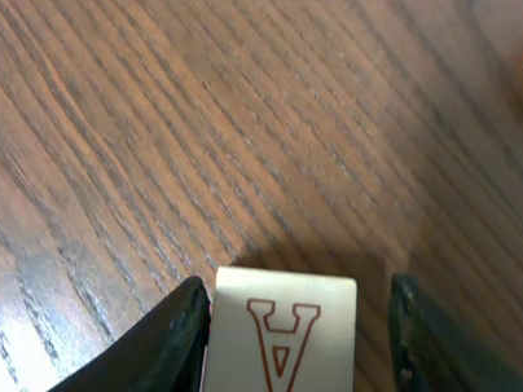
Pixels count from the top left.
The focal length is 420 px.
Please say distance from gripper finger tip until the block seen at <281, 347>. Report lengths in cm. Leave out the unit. 1.4
